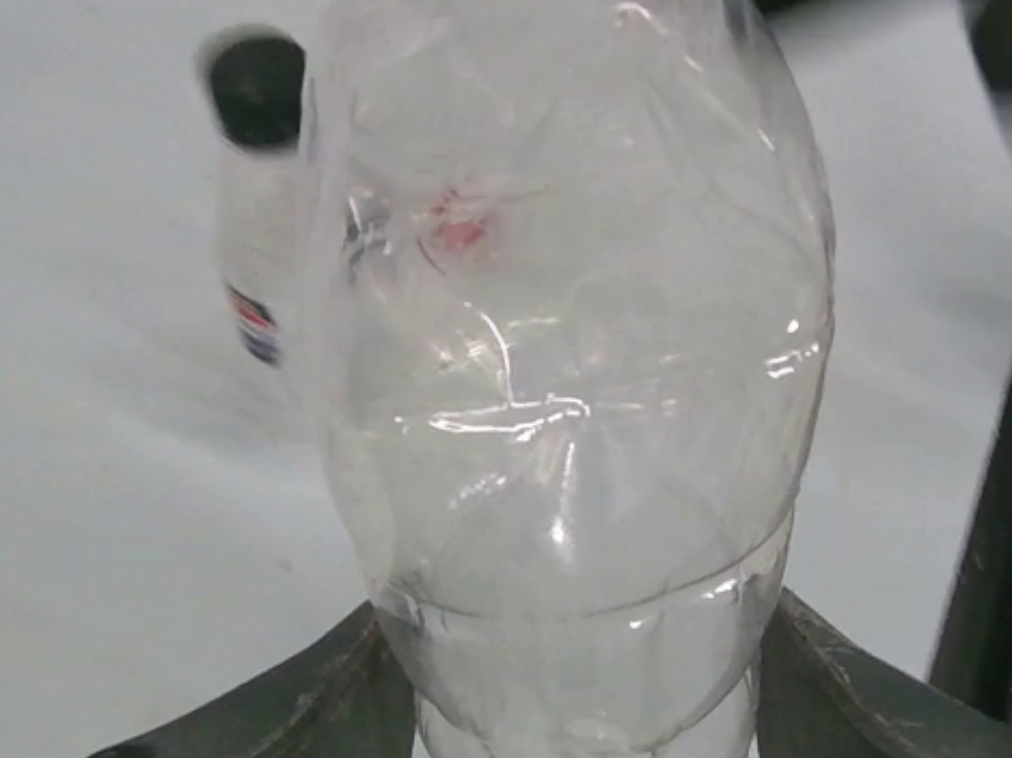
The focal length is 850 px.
The span of the black cap at (255, 70) from edge to edge is 1.0 inches.
The black cap at (255, 70) lies at roughly 9.0 inches from the camera.
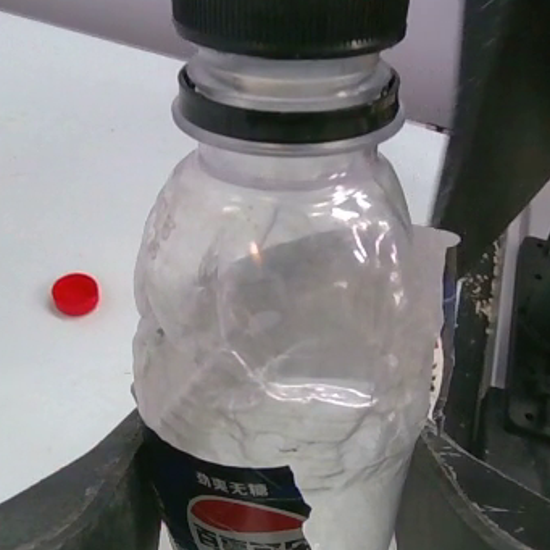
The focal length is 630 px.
The span of the red cap at (76, 292) from edge to edge is 1.3 inches.
The bottle lies at roughly 3.5 inches from the camera.
